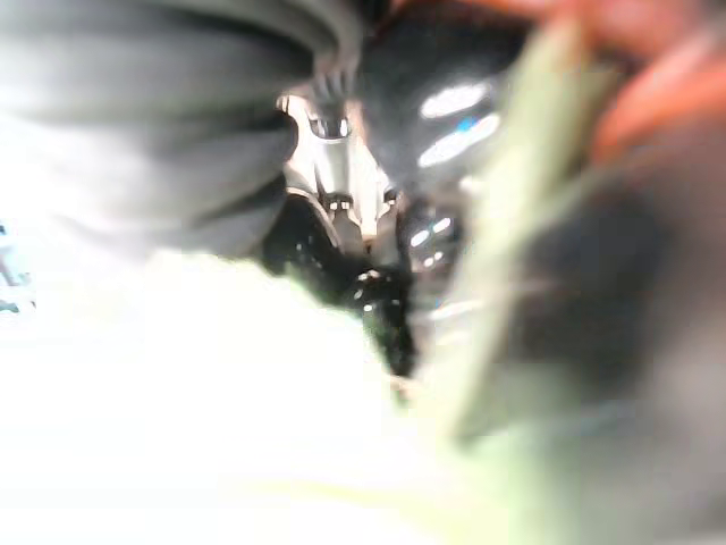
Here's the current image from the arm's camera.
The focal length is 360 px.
(1) the camera and pixel (631, 277) more than 30 millimetres apart?
Solution: yes
(2) the depth at pixel (462, 53)? Use a full sentence.
Solution: Measured from the camera, pixel (462, 53) is 69 millimetres away.
(3) Does pixel (474, 369) sit beyond the 40 millimetres mark from the camera?
Solution: yes
